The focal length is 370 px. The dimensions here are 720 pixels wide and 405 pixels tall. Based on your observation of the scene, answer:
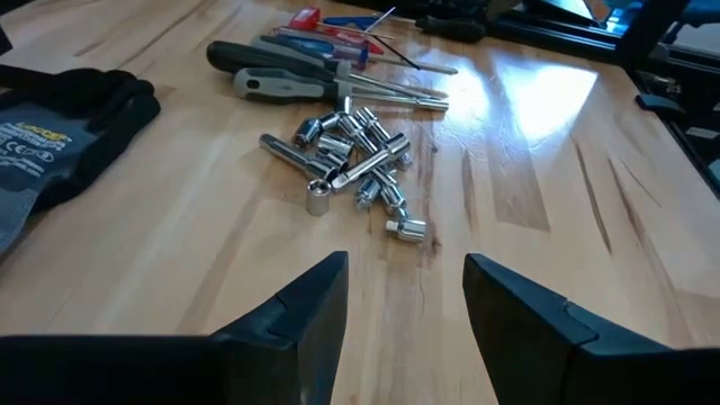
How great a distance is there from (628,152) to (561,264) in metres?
0.20

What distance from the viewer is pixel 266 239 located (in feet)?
0.77

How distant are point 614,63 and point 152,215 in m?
0.61

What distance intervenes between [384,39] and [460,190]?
262mm

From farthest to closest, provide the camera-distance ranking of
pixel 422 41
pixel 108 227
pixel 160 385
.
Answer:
pixel 422 41
pixel 108 227
pixel 160 385

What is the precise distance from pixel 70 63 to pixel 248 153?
0.20 metres

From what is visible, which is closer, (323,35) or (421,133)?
(421,133)

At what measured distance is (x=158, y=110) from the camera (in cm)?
29.8

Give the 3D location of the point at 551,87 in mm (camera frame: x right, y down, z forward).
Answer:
(232, -146, 444)

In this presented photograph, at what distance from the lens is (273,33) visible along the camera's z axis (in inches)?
16.44

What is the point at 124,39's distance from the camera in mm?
368

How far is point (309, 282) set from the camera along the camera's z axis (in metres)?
0.08

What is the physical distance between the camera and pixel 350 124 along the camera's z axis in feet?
0.99

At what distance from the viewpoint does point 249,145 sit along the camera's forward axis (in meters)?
0.29

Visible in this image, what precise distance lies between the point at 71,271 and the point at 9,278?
0.092 ft

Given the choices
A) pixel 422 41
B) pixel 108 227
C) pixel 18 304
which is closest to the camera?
pixel 18 304

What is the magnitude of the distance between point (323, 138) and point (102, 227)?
0.524ft

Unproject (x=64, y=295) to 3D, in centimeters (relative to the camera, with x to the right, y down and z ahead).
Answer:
(-16.0, 4.8, 19.3)

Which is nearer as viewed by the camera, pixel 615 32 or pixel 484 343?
pixel 484 343

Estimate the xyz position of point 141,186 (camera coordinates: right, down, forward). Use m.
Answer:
(-0.153, -0.014, 0.249)

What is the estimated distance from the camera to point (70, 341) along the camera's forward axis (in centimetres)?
3.7

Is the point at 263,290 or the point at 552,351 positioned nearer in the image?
the point at 552,351

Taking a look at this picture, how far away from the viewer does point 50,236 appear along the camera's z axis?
214 mm
